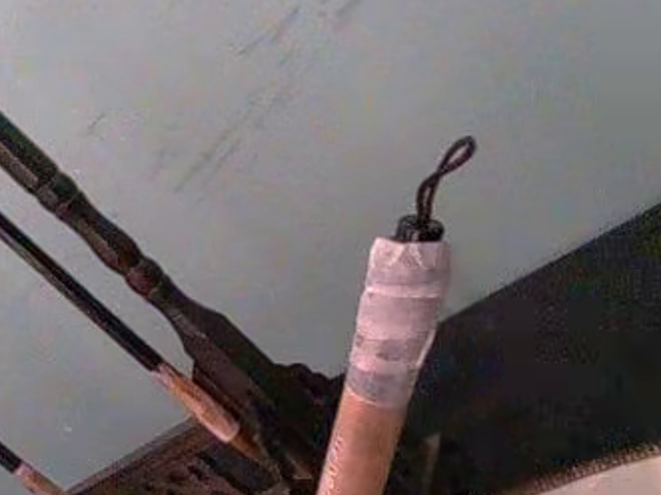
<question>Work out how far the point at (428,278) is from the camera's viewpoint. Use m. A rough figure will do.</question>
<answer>roughly 0.15 m</answer>
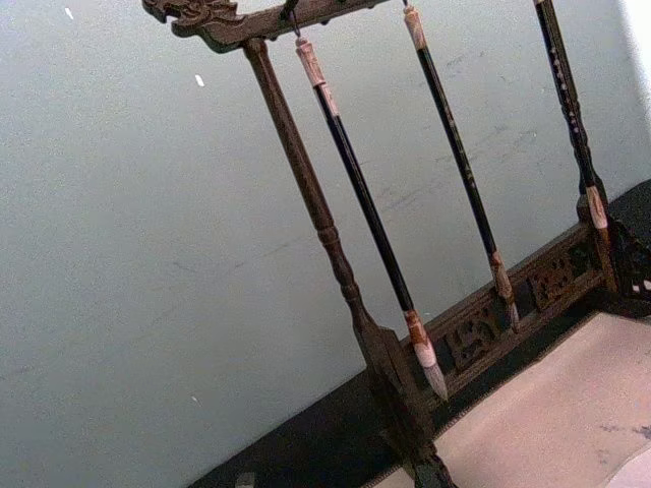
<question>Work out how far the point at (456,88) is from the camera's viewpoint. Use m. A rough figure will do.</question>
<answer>roughly 0.46 m</answer>
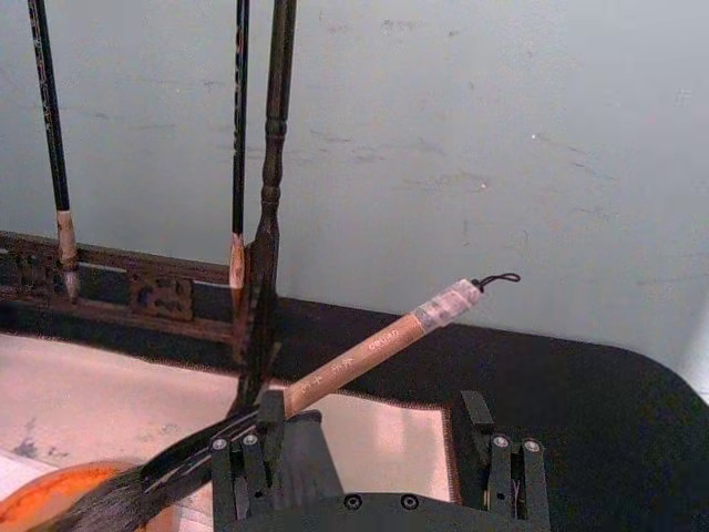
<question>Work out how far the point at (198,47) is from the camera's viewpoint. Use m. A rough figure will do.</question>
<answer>roughly 0.42 m</answer>
